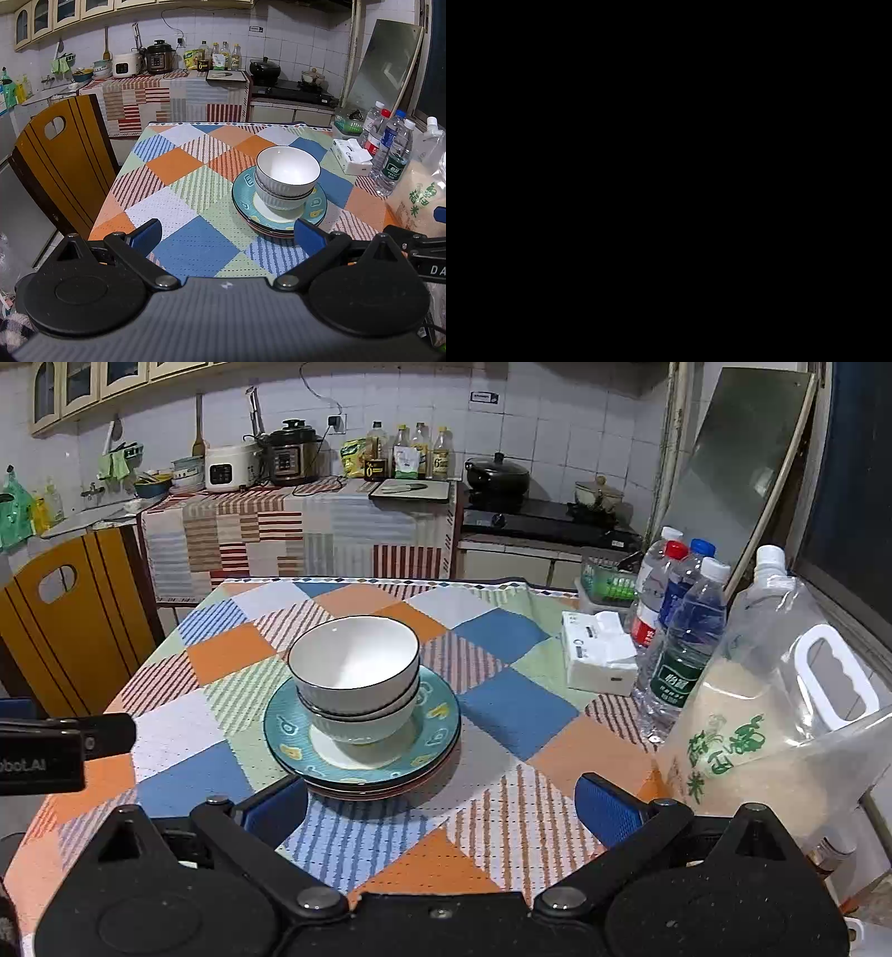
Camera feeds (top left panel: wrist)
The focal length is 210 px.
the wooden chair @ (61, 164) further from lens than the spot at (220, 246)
yes

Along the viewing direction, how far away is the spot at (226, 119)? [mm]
About 1510 millimeters from the camera.

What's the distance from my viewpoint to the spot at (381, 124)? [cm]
That's 48.8 centimeters.

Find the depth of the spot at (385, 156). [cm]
46.0 centimeters.

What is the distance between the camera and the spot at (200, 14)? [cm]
Close to 136.3 centimeters.

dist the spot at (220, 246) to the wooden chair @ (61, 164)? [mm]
517 millimeters

